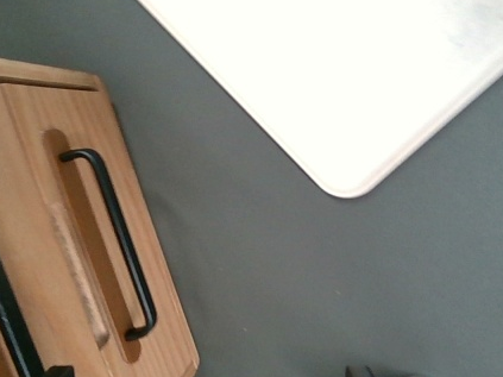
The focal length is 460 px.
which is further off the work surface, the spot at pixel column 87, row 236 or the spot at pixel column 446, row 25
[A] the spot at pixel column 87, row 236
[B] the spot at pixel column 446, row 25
A
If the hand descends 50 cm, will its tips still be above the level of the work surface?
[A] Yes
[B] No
B
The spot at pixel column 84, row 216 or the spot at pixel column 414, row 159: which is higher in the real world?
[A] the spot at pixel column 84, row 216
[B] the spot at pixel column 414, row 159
A
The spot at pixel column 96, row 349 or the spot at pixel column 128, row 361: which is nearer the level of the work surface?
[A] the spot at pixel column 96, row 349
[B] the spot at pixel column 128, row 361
B
